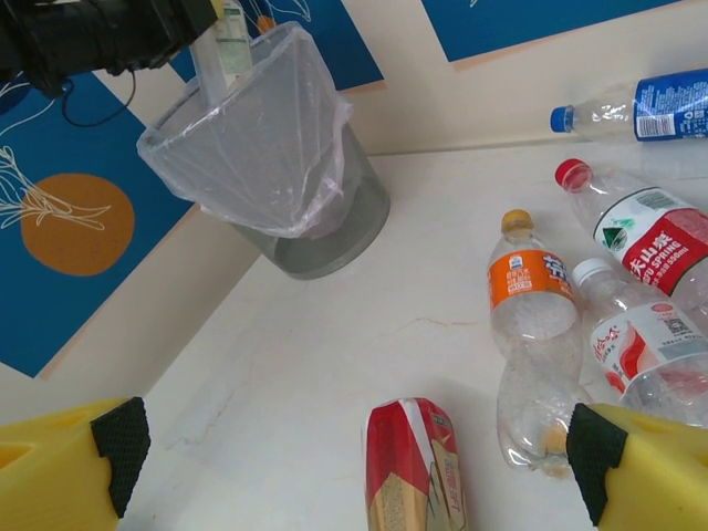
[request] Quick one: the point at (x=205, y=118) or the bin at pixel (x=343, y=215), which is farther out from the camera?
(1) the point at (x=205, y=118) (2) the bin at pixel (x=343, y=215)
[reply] 2
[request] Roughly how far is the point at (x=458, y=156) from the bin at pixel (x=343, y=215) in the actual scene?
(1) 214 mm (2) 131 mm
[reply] 1
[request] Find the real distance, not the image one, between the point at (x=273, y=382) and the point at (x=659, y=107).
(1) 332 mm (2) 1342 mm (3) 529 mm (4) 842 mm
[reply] 3
